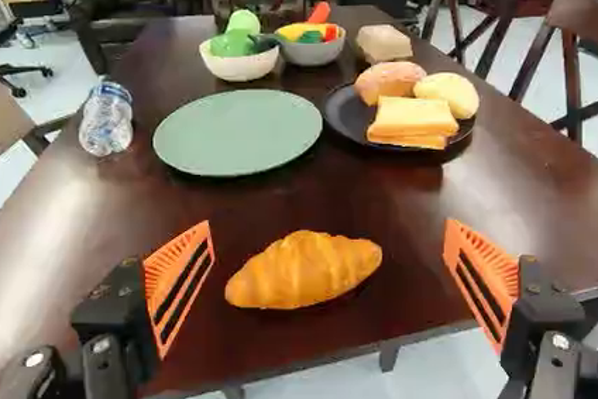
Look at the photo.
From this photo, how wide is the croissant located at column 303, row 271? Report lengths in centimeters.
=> 6.5cm
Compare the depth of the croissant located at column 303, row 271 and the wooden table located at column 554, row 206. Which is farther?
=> the wooden table
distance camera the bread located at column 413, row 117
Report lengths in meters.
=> 0.487m
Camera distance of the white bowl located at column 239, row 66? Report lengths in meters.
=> 0.669m
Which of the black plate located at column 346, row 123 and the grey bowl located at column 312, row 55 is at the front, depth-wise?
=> the black plate
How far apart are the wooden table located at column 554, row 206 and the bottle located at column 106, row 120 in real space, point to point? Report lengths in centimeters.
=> 60.3cm
